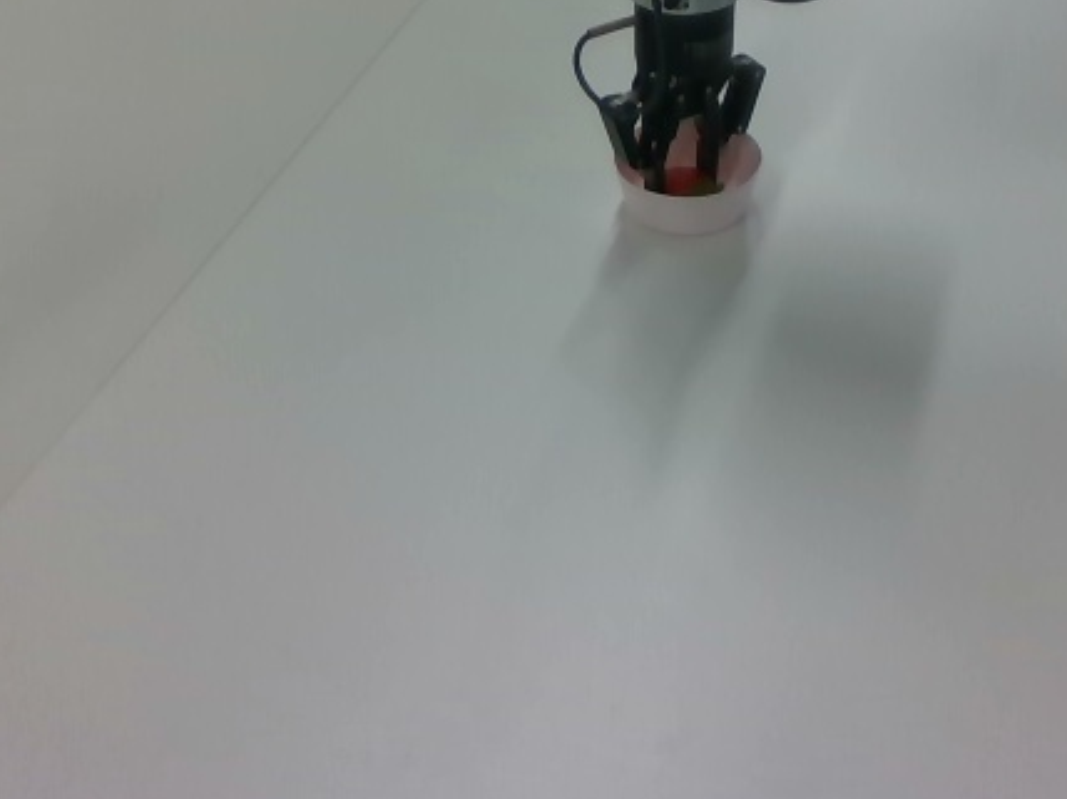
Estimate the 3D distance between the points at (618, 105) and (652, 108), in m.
0.030
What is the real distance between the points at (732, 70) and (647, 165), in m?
0.097
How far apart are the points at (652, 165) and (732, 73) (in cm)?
9.3
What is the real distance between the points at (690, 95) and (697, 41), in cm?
6.7
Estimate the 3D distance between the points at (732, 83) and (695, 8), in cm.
12.5
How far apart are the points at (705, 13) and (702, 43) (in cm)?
2.2
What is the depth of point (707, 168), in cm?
121.4
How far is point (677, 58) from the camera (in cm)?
110.8
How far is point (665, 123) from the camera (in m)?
1.154
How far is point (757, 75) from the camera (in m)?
1.174
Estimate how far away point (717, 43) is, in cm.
110.8
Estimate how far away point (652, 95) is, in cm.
114.0
